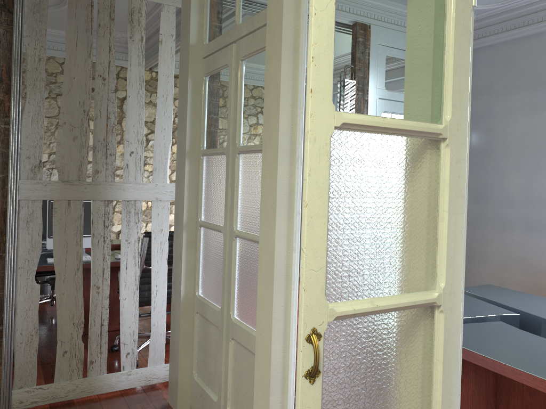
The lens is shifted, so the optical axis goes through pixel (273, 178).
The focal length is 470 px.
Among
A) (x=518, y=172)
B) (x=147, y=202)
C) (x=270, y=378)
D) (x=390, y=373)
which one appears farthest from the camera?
(x=147, y=202)

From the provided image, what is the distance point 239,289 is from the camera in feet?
7.85

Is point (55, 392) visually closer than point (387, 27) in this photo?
No

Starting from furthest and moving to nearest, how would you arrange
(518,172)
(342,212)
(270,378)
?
(518,172) → (270,378) → (342,212)

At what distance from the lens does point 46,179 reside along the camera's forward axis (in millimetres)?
5470

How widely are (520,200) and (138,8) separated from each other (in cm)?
350

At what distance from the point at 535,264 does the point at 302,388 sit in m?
3.73

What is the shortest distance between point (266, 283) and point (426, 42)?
3.85 feet

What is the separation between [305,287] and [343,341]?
18 cm

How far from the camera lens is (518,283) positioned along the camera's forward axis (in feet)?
13.6

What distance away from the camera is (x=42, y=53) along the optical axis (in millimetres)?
2853

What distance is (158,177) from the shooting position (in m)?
3.22

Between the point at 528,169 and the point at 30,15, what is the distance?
13.1ft

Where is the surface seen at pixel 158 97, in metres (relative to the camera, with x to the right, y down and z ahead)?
(-0.78, -0.55, 3.21)

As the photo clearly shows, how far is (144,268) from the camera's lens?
3.55m

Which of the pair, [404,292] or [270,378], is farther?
[270,378]

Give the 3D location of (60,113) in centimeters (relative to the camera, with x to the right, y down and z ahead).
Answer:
(-131, -40, 291)

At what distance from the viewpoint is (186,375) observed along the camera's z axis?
2895mm

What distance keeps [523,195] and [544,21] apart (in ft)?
4.86

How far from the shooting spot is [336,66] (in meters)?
1.05

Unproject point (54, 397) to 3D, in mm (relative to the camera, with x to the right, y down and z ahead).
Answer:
(-1347, 1352, 2912)

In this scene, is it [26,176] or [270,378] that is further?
[26,176]

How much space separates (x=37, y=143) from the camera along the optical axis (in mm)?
2848
